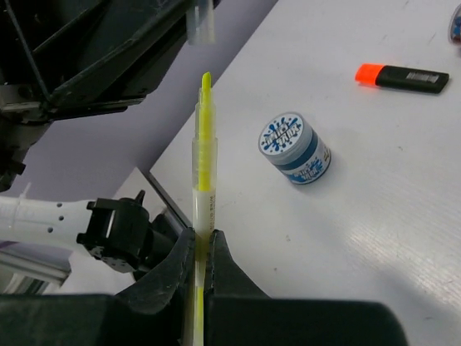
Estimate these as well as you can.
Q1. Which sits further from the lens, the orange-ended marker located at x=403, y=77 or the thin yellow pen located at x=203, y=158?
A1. orange-ended marker

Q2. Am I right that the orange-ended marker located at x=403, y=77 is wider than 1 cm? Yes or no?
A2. Yes.

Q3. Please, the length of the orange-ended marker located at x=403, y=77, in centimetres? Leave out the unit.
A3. 10.6

